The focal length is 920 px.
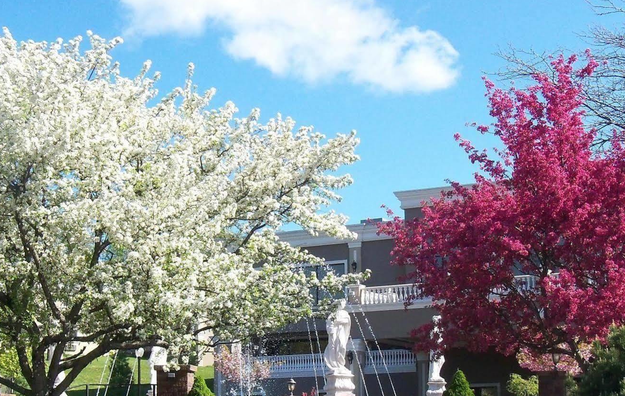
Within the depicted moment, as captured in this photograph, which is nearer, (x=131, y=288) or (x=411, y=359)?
(x=131, y=288)

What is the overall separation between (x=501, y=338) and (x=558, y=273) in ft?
4.17

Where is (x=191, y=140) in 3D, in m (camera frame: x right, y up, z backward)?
(-1.99, 0.93, -15.25)

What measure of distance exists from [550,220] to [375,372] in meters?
20.2

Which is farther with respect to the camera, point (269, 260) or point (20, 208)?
point (269, 260)

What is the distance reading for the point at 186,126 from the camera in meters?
15.6

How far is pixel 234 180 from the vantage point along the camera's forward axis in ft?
50.8

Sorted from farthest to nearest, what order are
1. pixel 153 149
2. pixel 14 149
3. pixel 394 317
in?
pixel 394 317 > pixel 153 149 > pixel 14 149

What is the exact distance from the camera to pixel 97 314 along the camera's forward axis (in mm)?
14303

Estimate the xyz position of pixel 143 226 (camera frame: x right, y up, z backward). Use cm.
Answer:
(-240, -41, -1309)

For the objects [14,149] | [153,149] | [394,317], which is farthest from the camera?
[394,317]

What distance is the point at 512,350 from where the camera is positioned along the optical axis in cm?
1395

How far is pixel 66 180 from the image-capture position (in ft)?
44.2

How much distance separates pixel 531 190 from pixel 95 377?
38545mm

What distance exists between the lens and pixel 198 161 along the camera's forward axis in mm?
15529

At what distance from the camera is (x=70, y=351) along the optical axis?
2015 centimetres

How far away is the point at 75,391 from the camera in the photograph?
44710 mm

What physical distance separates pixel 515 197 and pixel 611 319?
237 cm

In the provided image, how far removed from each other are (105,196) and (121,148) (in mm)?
975

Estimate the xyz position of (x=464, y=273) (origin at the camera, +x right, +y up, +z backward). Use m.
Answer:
(2.20, -1.09, -13.28)

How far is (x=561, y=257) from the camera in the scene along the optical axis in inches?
526

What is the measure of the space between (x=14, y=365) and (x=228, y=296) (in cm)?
1890

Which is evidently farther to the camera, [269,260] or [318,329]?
[318,329]
